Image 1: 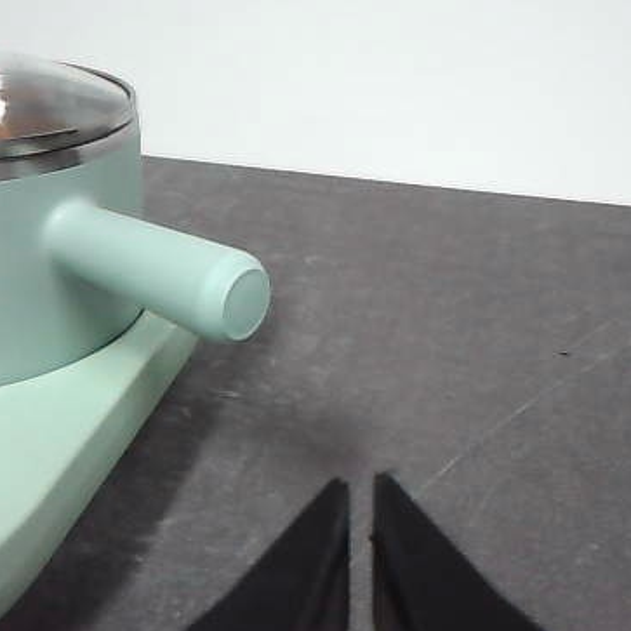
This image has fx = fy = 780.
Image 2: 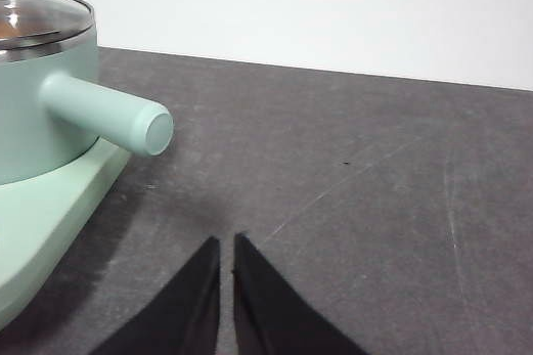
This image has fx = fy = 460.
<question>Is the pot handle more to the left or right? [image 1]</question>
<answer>Left.</answer>
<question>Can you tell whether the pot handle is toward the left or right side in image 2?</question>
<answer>Left.</answer>
